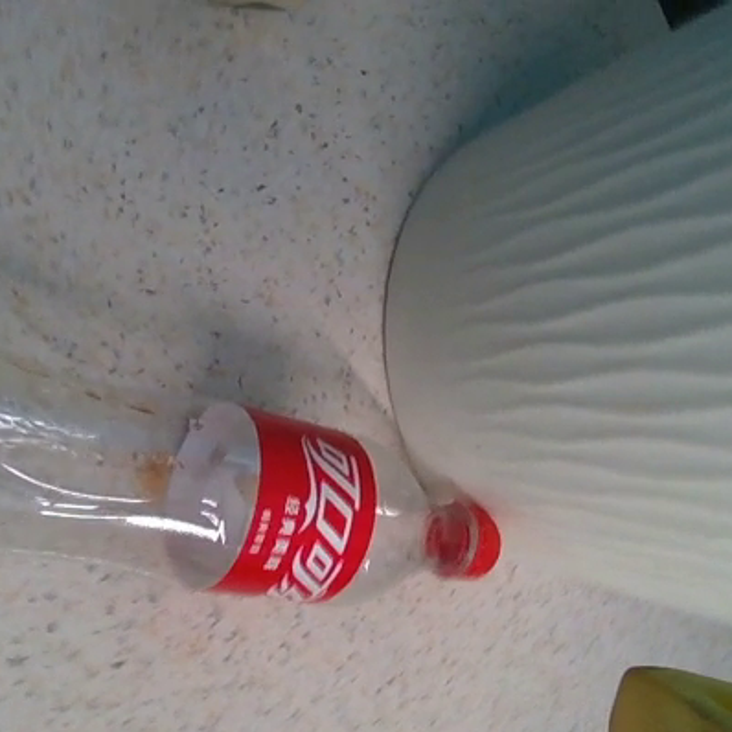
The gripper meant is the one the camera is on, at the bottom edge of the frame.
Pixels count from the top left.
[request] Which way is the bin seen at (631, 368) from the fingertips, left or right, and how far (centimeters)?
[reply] 10.8 cm to the right, approximately.
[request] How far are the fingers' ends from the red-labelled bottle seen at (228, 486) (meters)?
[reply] 0.122 m, roughly.
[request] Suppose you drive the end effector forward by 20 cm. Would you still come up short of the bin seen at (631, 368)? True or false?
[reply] false
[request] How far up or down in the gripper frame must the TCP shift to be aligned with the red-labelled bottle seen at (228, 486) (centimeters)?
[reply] Shift 3.6 cm down.
